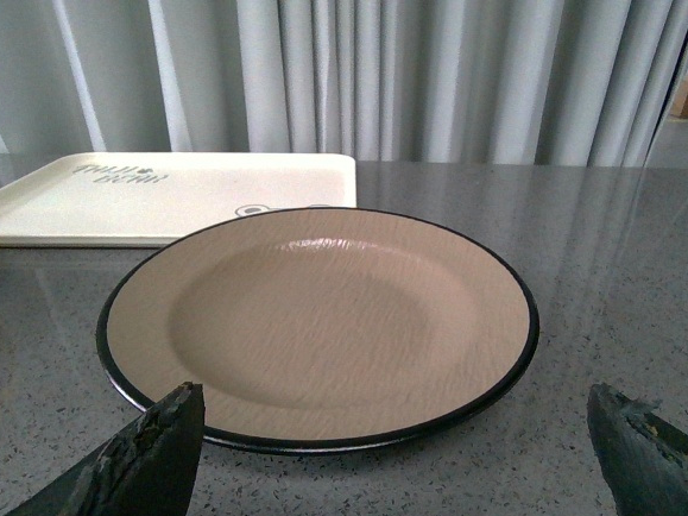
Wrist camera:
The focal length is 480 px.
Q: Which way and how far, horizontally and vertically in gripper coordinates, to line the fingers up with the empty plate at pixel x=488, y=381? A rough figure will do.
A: Right 5 centimeters, then down 6 centimeters
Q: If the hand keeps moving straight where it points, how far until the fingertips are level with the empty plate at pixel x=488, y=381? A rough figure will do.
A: 7 centimeters
